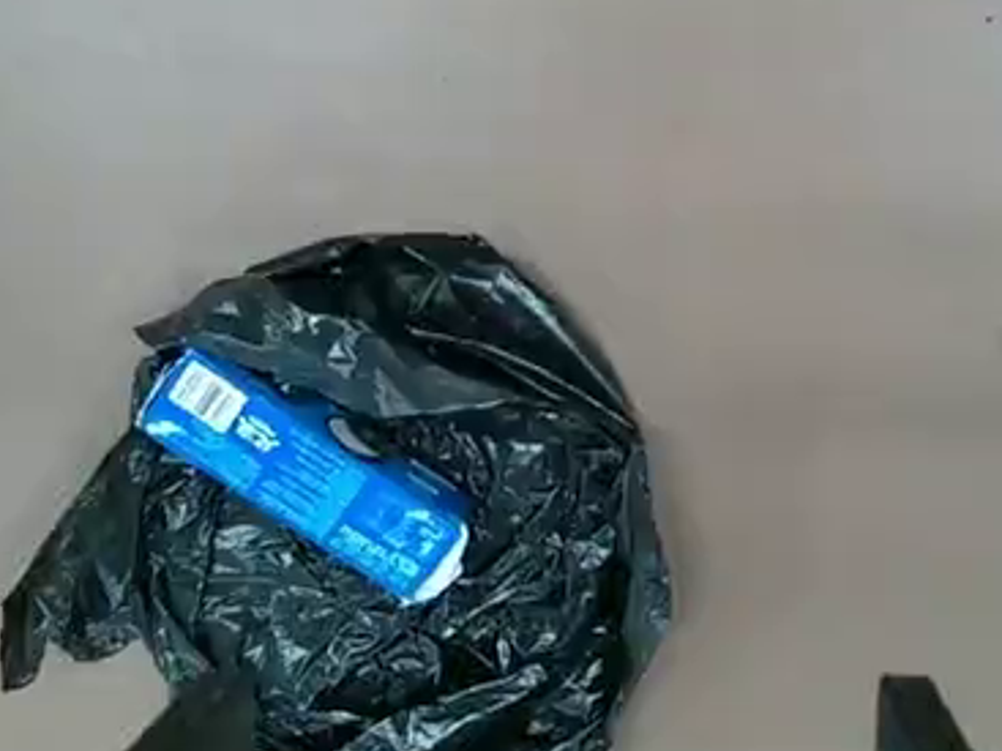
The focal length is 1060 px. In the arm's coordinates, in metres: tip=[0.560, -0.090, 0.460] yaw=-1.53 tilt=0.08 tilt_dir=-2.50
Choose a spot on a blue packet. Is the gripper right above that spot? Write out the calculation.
Blue packet: pixel (383, 517)
Where the gripper would land: (588, 282)
Gap right in the picture: about -0.112 m
Gap up in the picture: about -0.121 m
Picture right, in the arm's axes = (cos(yaw), sin(yaw)) = (cos(-1.53), sin(-1.53)) = (0.041, -0.999)
Picture up, in the arm's axes = (-sin(yaw), cos(yaw)) = (0.999, 0.041)
Move = gap right * picture right + gap up * picture up = -0.112 * (0.041, -0.999) + (-0.121) * (0.999, 0.041) = (-0.125, 0.107) m
Target = tip + move = (0.560, -0.090) + (-0.125, 0.107) = (0.435, 0.017) m
Length of the move = sqrt((-0.125)^2 + 0.107^2) = 0.165 m
Lined up (within 0.02 m)? 0.165 >= 0.02, so no
